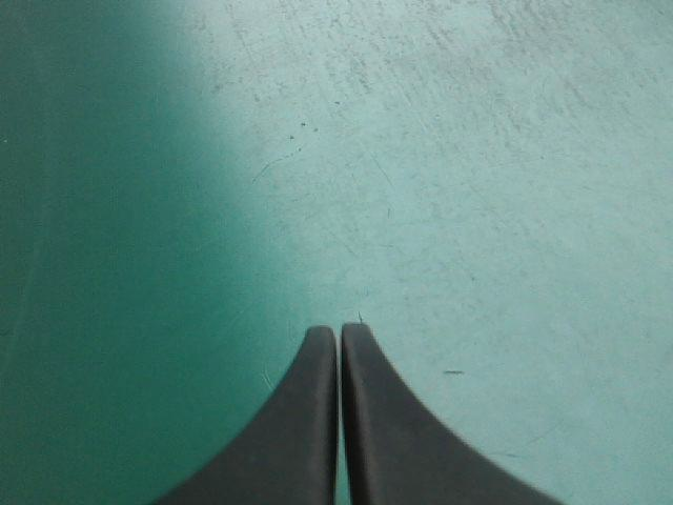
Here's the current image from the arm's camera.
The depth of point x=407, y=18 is 41.4cm.
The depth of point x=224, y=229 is 31.1cm.
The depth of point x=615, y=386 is 23.9cm.
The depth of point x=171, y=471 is 23.6cm.
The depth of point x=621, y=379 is 24.0cm.
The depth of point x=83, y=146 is 36.5cm.
